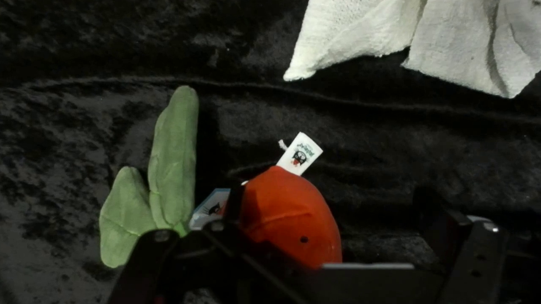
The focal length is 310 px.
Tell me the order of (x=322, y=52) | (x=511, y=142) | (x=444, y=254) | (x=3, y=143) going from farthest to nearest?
(x=3, y=143)
(x=511, y=142)
(x=322, y=52)
(x=444, y=254)

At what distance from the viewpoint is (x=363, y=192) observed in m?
0.20

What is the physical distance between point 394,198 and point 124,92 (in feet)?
0.62

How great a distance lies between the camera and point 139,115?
0.669ft

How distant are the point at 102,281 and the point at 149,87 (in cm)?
14.9

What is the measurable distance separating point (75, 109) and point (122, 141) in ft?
0.12

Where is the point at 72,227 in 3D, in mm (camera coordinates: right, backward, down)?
(-144, -224, 53)

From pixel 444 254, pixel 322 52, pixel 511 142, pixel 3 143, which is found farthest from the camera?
pixel 3 143

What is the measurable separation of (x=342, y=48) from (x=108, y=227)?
0.562 ft

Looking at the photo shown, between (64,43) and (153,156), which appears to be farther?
(64,43)

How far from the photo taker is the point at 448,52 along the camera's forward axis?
0.581 feet

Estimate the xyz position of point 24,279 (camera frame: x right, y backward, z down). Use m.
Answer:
(-0.187, -0.235, 0.095)

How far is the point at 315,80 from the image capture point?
0.19m

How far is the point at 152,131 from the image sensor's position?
0.20 meters

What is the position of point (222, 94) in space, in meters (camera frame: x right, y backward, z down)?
(-0.032, -0.197, -0.038)

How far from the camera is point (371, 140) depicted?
19.6 cm

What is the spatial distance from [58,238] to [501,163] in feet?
1.00

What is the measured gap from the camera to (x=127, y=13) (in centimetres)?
19.2

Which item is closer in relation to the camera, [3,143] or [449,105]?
[449,105]

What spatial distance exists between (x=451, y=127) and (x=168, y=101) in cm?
17.9

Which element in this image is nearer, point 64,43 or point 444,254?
point 444,254

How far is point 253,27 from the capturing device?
7.41 inches

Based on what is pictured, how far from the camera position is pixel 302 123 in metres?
0.20
